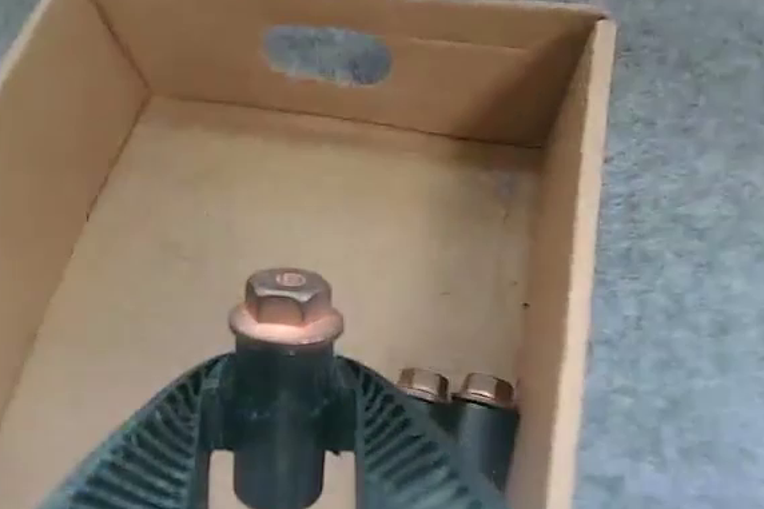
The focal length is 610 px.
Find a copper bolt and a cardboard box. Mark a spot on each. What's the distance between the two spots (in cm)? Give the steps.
Copper bolt: pixel (481, 389), depth ≈ 18.7 cm
Cardboard box: pixel (136, 164), depth ≈ 26.7 cm
Gap in the image plane ≈ 15.4 cm
Depth gap = 26.7 − 18.7 = 8.0 cm
Straight-line distance = √(gap in the image plane² + depth gap²) = √(15.4² + 8.0²) = 17.4 cm
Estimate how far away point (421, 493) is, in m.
0.087
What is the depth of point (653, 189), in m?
0.223
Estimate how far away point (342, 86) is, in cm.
24.2
